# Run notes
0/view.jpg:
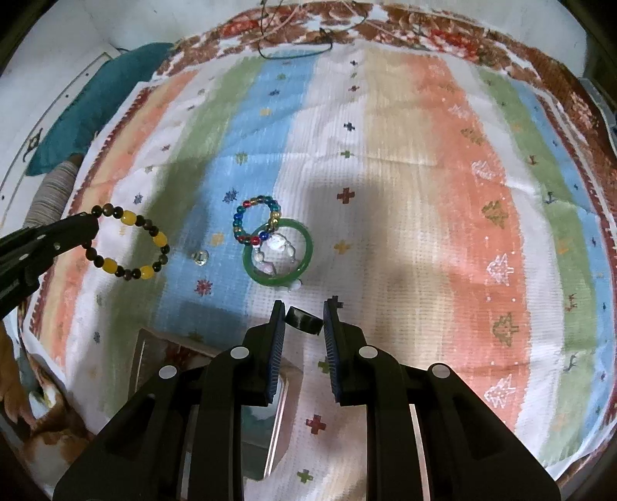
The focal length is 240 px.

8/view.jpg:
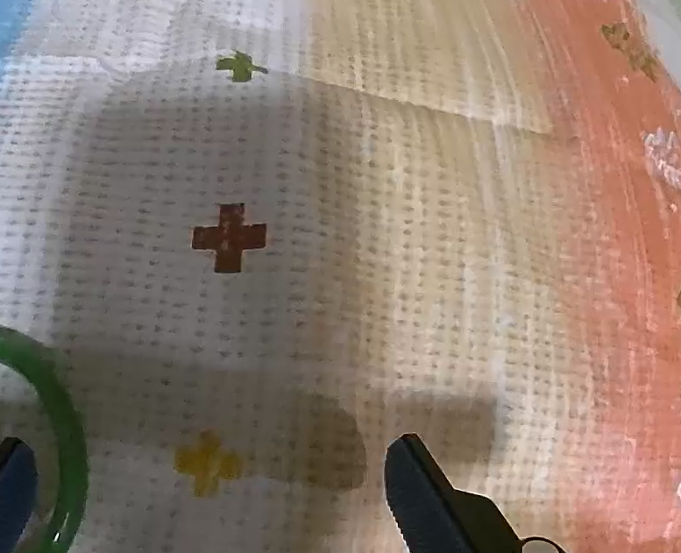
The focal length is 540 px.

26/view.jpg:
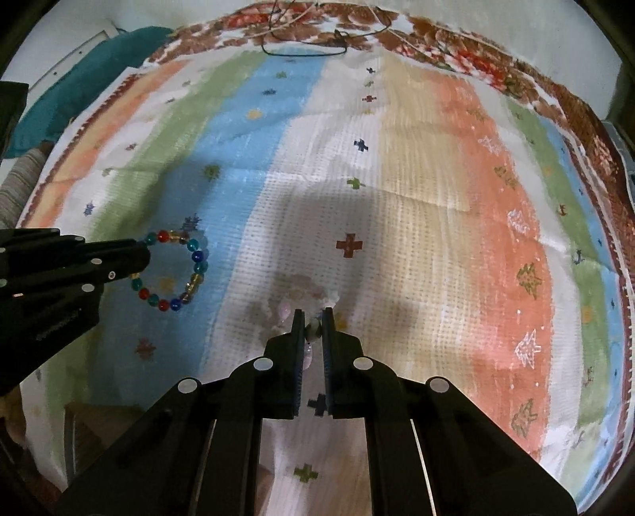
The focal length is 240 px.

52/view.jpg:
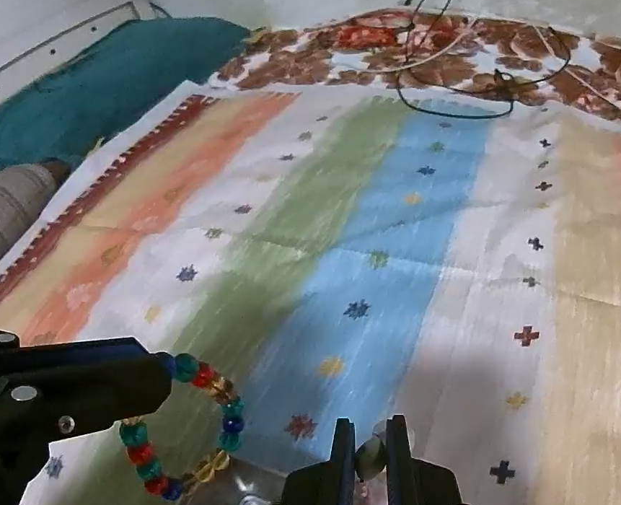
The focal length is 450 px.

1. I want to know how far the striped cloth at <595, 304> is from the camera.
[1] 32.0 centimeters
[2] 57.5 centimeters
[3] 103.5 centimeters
[1] 32.0 centimeters
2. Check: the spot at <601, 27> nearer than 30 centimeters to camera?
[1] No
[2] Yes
[1] No
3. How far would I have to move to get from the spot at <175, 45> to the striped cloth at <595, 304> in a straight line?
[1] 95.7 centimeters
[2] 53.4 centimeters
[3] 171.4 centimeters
[1] 95.7 centimeters
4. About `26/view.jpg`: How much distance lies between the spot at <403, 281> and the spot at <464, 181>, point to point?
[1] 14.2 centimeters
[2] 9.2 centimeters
[1] 14.2 centimeters
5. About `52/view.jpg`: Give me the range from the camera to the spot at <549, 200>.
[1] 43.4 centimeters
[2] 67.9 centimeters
[1] 43.4 centimeters
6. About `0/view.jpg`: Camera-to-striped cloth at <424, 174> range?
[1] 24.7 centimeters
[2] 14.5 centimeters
[1] 24.7 centimeters
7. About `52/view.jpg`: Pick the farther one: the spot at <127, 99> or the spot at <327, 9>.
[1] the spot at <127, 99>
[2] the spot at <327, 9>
[2] the spot at <327, 9>
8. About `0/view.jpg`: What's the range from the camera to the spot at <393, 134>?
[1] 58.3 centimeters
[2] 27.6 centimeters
[2] 27.6 centimeters
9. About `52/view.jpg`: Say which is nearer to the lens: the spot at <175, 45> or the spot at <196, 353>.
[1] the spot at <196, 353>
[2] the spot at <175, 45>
[1] the spot at <196, 353>
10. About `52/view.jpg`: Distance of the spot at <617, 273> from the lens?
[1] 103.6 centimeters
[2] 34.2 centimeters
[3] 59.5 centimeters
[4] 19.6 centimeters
[2] 34.2 centimeters
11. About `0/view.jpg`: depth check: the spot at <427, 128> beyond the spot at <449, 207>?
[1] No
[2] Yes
[2] Yes
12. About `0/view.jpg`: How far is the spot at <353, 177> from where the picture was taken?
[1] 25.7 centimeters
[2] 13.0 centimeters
[1] 25.7 centimeters
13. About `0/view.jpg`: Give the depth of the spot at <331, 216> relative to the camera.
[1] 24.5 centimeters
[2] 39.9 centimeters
[1] 24.5 centimeters
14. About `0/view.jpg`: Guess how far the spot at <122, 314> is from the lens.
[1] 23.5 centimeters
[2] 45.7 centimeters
[1] 23.5 centimeters
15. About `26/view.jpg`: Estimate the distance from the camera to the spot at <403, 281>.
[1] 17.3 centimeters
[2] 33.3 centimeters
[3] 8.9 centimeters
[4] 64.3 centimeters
[1] 17.3 centimeters
